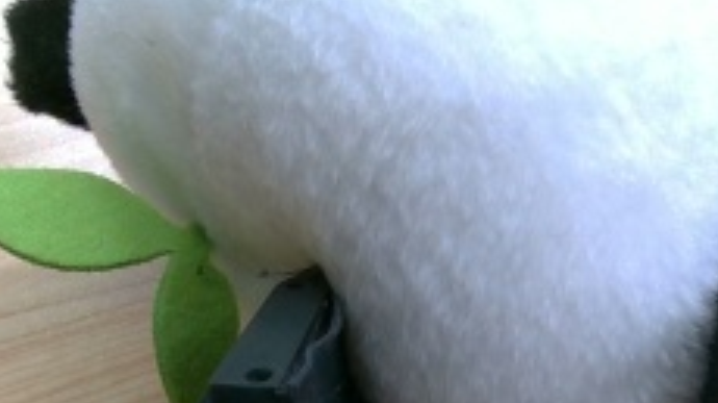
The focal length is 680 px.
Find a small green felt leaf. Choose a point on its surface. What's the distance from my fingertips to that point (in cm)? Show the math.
Where the fingertips would meet: pixel (514, 348), depth ≈ 11.2 cm
Small green felt leaf: pixel (198, 323), depth ≈ 11.2 cm
Forward = object depth - fingertip depth = 11.2 - 11.2 = 0.0 cm
Right of the fingertips ≈ -5.2 cm
Down from the fingertips ≈ -0.4 cm
Total distance = sqrt(forward^2 + right^2 + down^2) = sqrt(0.0^2 + (-5.2)^2 + (-0.4)^2) = 5.2 cm
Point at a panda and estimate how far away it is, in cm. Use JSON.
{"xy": [532, 126], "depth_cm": 8.6}
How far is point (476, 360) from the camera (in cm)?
9.2
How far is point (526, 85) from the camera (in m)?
0.09
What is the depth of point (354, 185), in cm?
8.9
